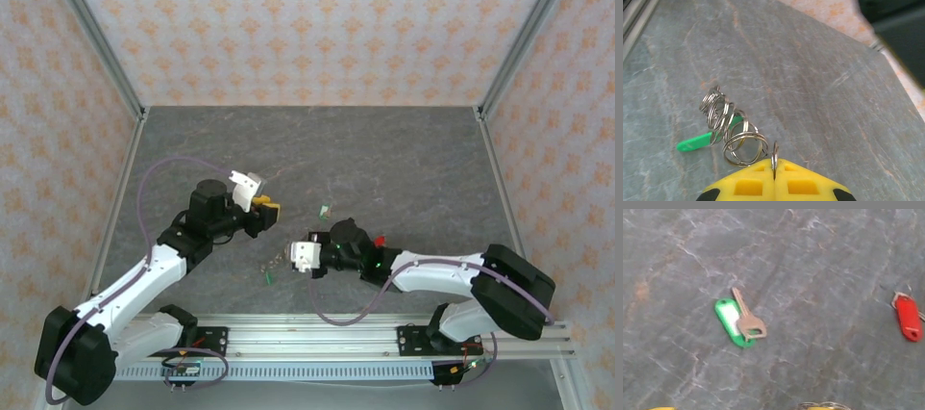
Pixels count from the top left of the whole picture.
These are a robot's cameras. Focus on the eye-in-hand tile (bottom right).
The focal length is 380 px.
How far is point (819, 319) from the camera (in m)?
0.344
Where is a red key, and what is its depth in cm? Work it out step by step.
Location: (907, 315)
Edge pixels: (892, 300), (923, 332)
Size in the image = sqrt((923 - 892)^2 + (332 - 300)^2) = 45 px
Physical size: about 4.1 cm
Depth = focal length * physical size / size in the image = 380 * 4.1 / 45 = 34.6 cm
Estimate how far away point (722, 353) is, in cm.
30.2
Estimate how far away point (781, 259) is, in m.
0.377
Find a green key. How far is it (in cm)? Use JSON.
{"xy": [738, 320], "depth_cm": 32.0}
